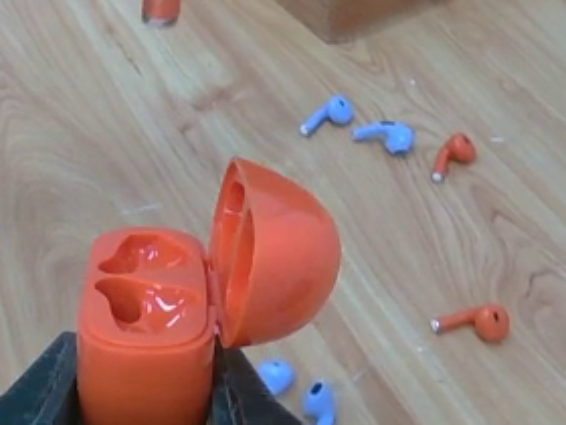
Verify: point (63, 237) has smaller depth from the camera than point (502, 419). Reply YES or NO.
NO.
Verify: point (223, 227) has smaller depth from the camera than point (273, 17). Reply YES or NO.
YES.
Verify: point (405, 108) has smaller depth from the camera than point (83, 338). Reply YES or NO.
NO.
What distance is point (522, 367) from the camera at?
35.5cm.
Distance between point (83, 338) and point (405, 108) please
38.3cm.
